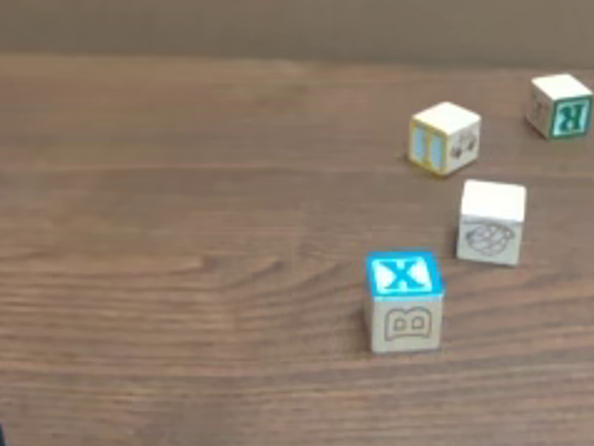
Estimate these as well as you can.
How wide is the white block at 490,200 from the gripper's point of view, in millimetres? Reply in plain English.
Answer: The span of the white block at 490,200 from edge to edge is 31 millimeters.
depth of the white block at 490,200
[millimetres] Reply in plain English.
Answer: The white block at 490,200 has a depth from the camera of 398 millimeters.
